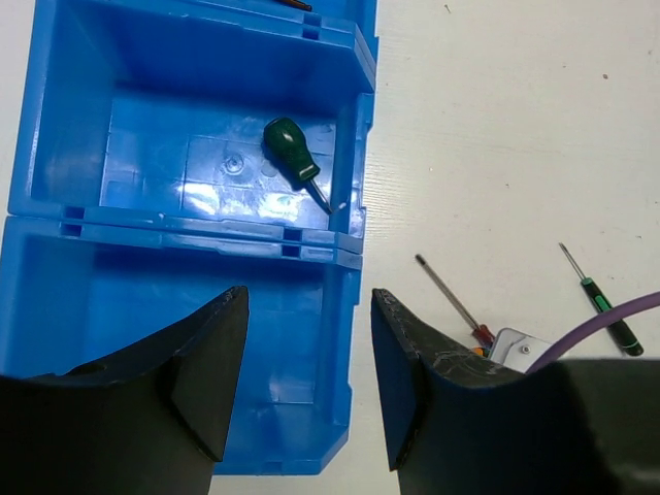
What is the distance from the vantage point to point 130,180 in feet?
1.171

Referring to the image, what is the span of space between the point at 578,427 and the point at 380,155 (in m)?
0.390

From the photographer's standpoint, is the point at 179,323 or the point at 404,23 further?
the point at 404,23

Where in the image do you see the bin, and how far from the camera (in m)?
(113, 277), 0.348 m

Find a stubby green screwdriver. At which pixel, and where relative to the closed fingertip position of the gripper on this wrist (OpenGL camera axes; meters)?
[292,154], offset (-0.021, 0.104, -0.212)

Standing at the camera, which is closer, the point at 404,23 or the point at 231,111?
the point at 231,111

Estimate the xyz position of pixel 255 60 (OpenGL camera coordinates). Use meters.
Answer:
(-0.052, 0.148, -0.312)

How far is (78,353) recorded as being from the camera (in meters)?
0.334

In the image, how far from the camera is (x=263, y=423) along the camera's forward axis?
33.0 cm

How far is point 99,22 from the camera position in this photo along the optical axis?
0.277m

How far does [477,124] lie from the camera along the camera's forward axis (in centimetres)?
42.8

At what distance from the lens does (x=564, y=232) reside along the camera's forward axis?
1.447 ft

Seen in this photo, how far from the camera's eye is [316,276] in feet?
1.246

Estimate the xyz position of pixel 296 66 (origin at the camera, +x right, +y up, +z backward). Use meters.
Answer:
(-0.020, 0.145, -0.317)

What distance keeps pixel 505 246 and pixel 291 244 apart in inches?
10.40

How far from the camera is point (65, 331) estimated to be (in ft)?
1.005

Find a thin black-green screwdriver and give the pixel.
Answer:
[606, 307]

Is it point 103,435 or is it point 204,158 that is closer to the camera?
point 103,435

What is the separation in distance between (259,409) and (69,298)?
0.594 ft

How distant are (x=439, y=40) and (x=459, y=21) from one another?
3.4 cm
